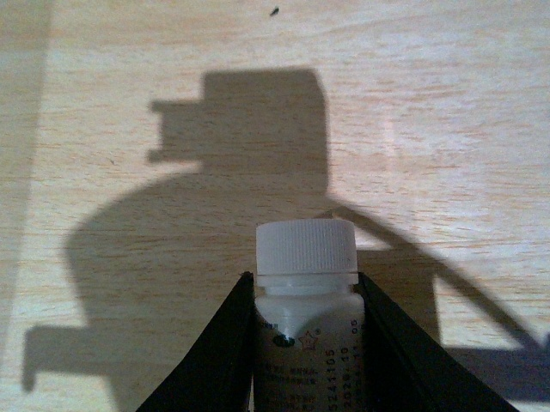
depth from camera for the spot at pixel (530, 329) 10.1 centimeters
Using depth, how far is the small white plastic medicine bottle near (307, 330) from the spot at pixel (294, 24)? 10.8 centimeters
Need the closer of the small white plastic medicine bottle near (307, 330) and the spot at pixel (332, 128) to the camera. the small white plastic medicine bottle near (307, 330)
